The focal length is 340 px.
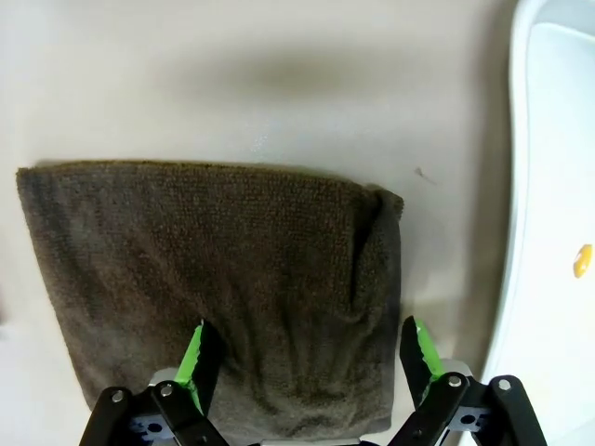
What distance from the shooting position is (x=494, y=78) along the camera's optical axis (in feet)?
0.371

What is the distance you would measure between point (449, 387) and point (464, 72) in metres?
0.114

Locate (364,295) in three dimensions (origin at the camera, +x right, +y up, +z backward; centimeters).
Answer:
(2.7, -2.6, -13.4)

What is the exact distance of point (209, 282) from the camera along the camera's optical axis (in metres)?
0.135

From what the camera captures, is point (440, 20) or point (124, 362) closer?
point (440, 20)

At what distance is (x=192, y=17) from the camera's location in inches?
4.17

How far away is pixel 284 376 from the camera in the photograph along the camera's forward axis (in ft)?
0.485

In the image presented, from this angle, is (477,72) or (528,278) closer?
(477,72)

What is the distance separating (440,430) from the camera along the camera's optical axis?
2.70 inches

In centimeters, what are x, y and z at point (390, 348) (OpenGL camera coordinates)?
(4.4, -5.5, -14.8)

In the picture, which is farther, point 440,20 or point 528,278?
point 528,278

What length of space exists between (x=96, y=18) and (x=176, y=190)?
84 mm

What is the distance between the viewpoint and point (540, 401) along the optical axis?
0.171m

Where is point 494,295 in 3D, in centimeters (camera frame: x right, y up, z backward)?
(9.5, -3.1, -14.4)

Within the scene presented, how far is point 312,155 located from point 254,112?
2.7cm

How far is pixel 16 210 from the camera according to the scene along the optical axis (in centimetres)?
12.8

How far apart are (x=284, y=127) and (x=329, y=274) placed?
58 mm

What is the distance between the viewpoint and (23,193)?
12.5 centimetres

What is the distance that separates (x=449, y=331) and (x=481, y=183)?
72mm

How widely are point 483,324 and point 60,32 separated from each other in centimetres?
24.3

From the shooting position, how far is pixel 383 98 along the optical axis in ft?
0.384
